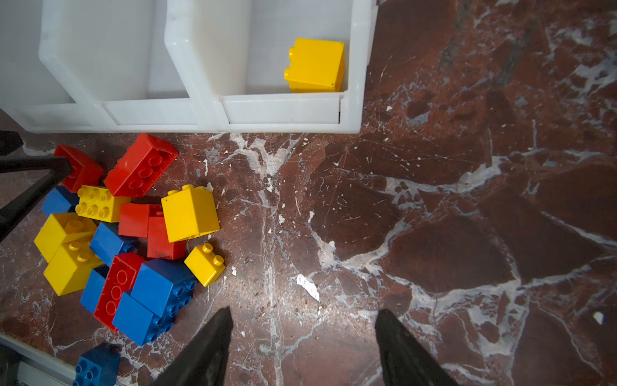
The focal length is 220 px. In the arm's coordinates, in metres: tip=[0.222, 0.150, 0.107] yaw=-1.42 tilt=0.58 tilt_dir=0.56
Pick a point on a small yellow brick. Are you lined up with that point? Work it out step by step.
Small yellow brick: pixel (204, 263)
Going straight down, the gripper lands at: (327, 262)
Offset right in the image ≈ -0.113 m
Offset up in the image ≈ -0.003 m
Image right, in the arm's axes = (cos(yaw), sin(yaw)) = (cos(-1.42), sin(-1.42)) = (0.150, -0.989)
Image up, in the arm's axes = (-sin(yaw), cos(yaw)) = (0.989, 0.150)
Move = offset right * image right + offset up * image up = -0.113 * (0.150, -0.989) + (-0.003) * (0.989, 0.150) = (-0.020, 0.111) m
New position = tip + move = (0.222, 0.150) + (-0.020, 0.111) = (0.202, 0.261) m
Length of the move = sqrt((-0.020)^2 + 0.111^2) = 0.113 m
Lined up (within 0.02 m)? 0.113 >= 0.02, so no
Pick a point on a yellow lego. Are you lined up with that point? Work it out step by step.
Yellow lego: pixel (189, 209)
Going straight down, the gripper lands at: (327, 262)
Offset right in the image ≈ -0.116 m
Offset up in the image ≈ 0.044 m
Image right, in the arm's axes = (cos(yaw), sin(yaw)) = (cos(-1.42), sin(-1.42)) = (0.150, -0.989)
Image up, in the arm's axes = (-sin(yaw), cos(yaw)) = (0.989, 0.150)
Move = offset right * image right + offset up * image up = -0.116 * (0.150, -0.989) + 0.044 * (0.989, 0.150) = (0.026, 0.121) m
New position = tip + move = (0.222, 0.150) + (0.026, 0.121) = (0.248, 0.271) m
Length of the move = sqrt(0.026^2 + 0.121^2) = 0.124 m
Lined up (within 0.02 m)? 0.124 >= 0.02, so no
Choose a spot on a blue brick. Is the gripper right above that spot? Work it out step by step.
Blue brick: pixel (165, 282)
Going straight down, the gripper lands at: (327, 262)
Offset right in the image ≈ -0.140 m
Offset up in the image ≈ -0.016 m
Image right, in the arm's axes = (cos(yaw), sin(yaw)) = (cos(-1.42), sin(-1.42)) = (0.150, -0.989)
Image up, in the arm's axes = (-sin(yaw), cos(yaw)) = (0.989, 0.150)
Move = offset right * image right + offset up * image up = -0.140 * (0.150, -0.989) + (-0.016) * (0.989, 0.150) = (-0.037, 0.136) m
New position = tip + move = (0.222, 0.150) + (-0.037, 0.136) = (0.185, 0.286) m
Length of the move = sqrt((-0.037)^2 + 0.136^2) = 0.141 m
Lined up (within 0.02 m)? 0.141 >= 0.02, so no
